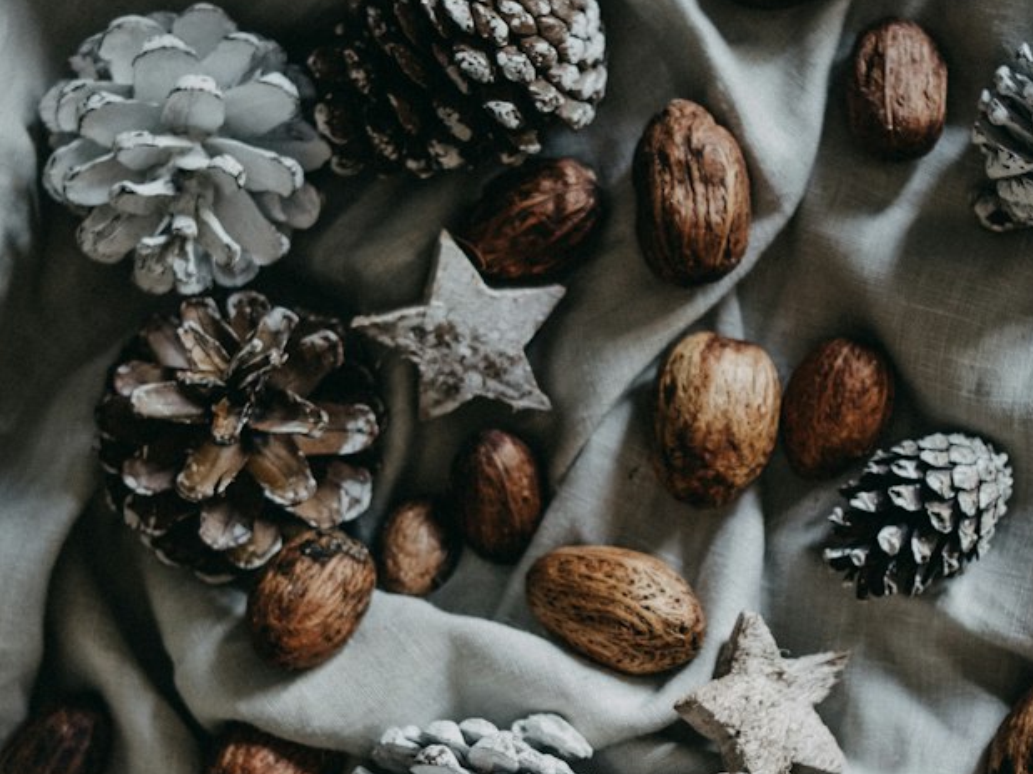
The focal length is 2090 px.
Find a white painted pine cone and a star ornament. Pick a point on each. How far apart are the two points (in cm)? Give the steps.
White painted pine cone: pixel (182, 149), depth ~ 41.4 cm
Star ornament: pixel (468, 337), depth ~ 42.7 cm
Offset across the image ~ 6.7 cm
Depth offset = 42.7 - 41.4 = 1.3 cm
Straight-line distance = sqrt(offset across the image**2 + depth offset**2) = sqrt(6.7**2 + 1.3**2) = 6.8 cm
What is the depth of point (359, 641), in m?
0.439
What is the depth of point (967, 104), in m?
0.442
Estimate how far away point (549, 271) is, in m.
0.437
